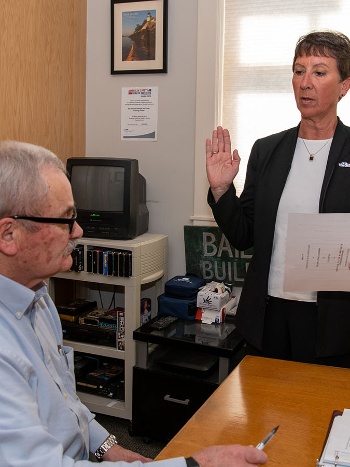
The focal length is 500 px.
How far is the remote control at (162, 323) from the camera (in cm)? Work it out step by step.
Edges: (152, 329), (174, 316)
Real size across the view ≈ 13.2 cm
Size in the image = √((174 - 152)² + (329 - 316)²) = 26 px
Depth = focal length · real size / size in the image = 500 · 13.2 / 26 = 253.8 cm
